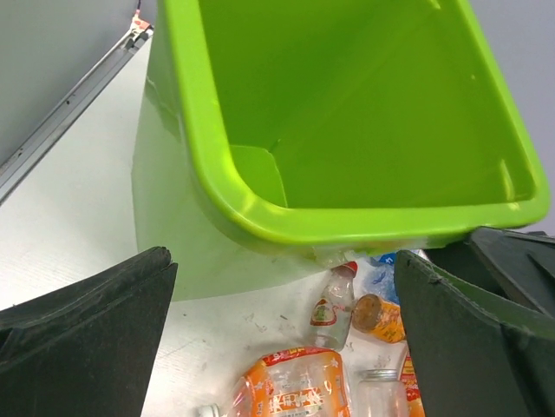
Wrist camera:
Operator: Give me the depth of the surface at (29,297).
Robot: 0.438 metres
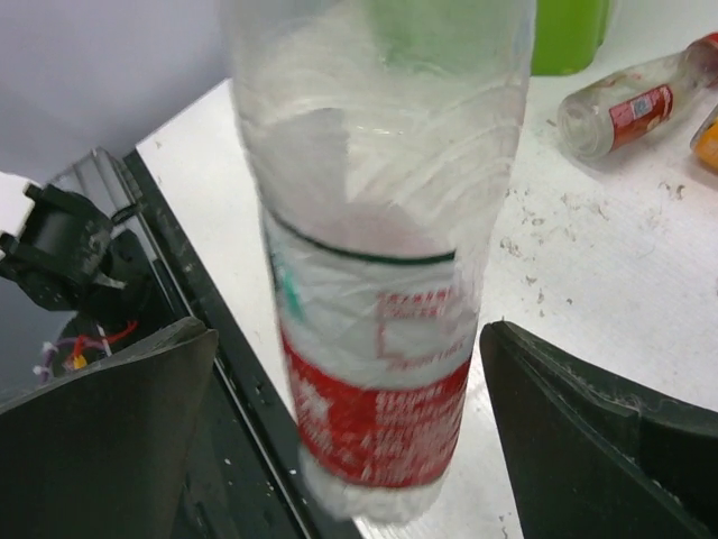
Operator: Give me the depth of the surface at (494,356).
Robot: 0.138 metres
